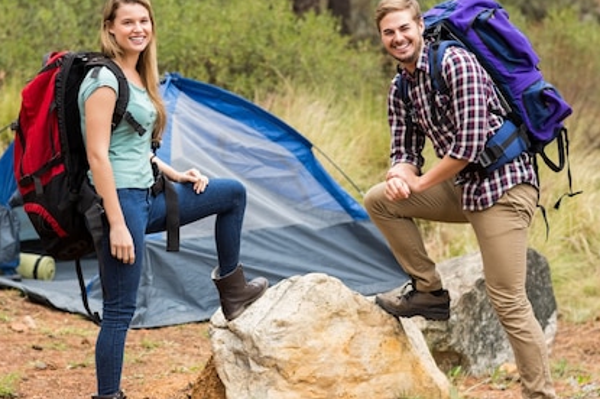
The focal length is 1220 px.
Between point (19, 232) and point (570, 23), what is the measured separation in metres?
6.47

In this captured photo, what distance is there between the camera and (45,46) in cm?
1075

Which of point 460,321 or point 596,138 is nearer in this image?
point 460,321

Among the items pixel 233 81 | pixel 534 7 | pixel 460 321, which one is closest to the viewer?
pixel 460 321

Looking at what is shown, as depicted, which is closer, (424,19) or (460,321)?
(424,19)

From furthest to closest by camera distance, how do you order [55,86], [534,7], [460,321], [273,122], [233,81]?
[534,7]
[233,81]
[273,122]
[460,321]
[55,86]

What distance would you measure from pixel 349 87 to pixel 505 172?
20.9 feet

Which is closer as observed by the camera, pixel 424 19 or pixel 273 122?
pixel 424 19

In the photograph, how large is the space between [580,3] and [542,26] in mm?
8452

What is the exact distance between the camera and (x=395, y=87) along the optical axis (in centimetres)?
471

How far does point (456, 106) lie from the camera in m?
4.40

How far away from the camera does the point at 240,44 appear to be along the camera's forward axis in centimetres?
1045

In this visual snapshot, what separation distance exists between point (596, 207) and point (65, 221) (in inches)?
230

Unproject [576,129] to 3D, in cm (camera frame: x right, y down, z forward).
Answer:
(248, -63, 1104)

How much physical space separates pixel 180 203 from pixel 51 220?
531mm

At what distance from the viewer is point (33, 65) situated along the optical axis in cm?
1070

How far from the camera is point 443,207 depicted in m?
4.74

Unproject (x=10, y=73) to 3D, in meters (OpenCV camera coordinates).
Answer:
(-2.57, -1.12, 10.77)

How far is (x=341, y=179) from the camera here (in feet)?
29.2

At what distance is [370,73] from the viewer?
11564 mm

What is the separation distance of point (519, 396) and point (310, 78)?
5.07 metres

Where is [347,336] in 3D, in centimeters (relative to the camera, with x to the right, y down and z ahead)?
(19, 54, 487)

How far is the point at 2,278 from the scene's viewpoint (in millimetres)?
7572
